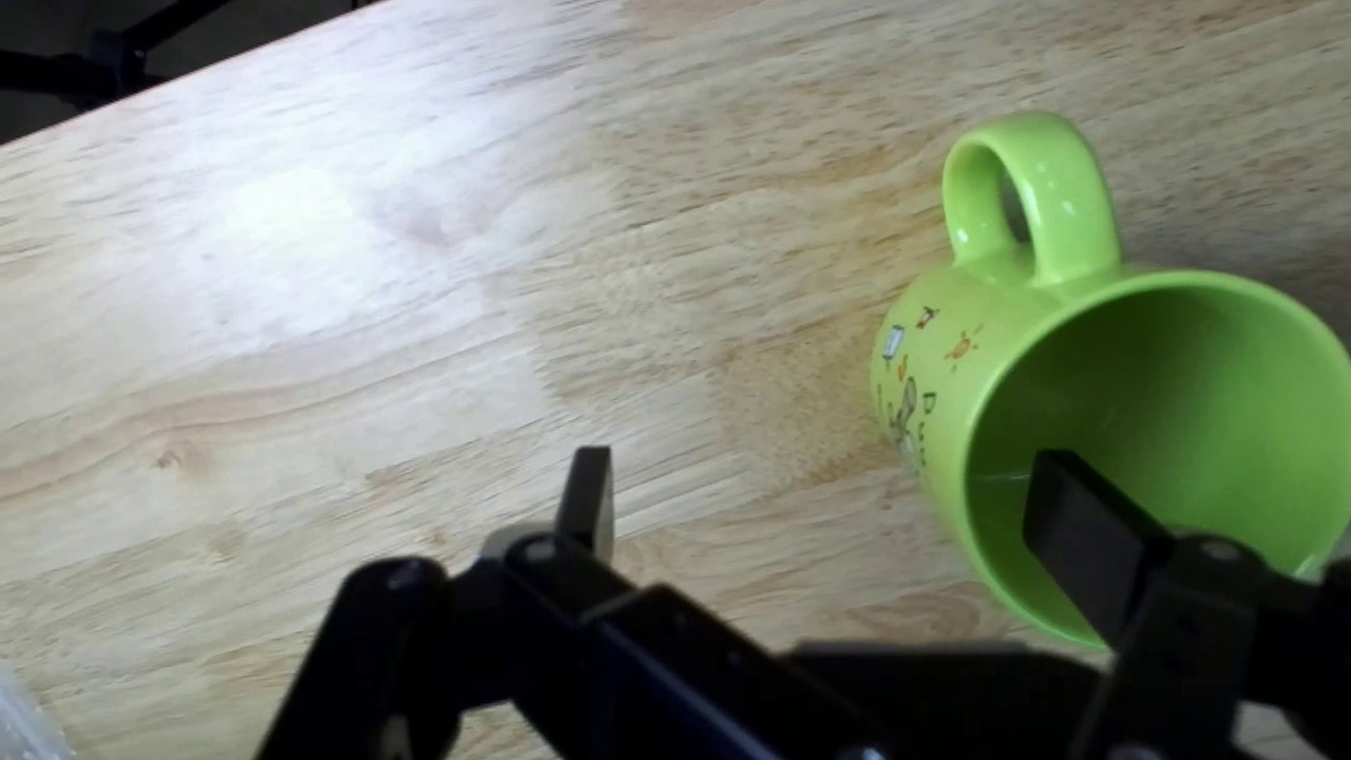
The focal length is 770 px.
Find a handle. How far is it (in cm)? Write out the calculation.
Position in the image: (1029, 146)
Edge pixels: (1006, 117), (1045, 283)
Size in pixels = sqrt((1045 - 1006)^2 + (283 - 117)^2) = 171 px
True size ≈ 4.0 cm
Distance = focal length * true size / size in pixels = 770 * 4.0 / 171 = 18.0 cm
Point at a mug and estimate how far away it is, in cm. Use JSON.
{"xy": [1165, 371], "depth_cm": 21.9}
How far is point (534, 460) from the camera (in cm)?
27.0
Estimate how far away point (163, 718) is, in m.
0.30
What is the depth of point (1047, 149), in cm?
16.7
